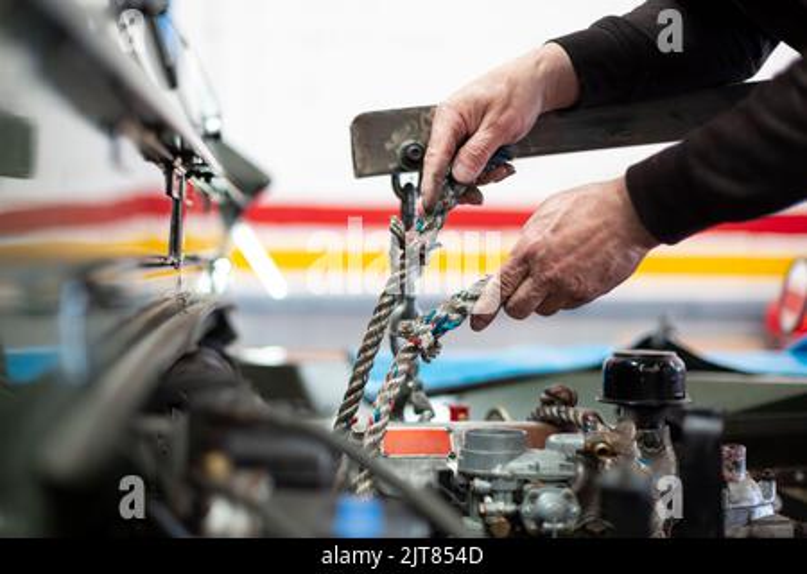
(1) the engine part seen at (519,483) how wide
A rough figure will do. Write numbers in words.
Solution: twelve centimetres
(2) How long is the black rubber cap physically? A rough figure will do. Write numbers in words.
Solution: nine centimetres
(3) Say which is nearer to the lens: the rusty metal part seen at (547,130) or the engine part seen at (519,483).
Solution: the engine part
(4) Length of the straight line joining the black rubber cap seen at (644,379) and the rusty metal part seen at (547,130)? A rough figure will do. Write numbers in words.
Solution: thirty-four centimetres
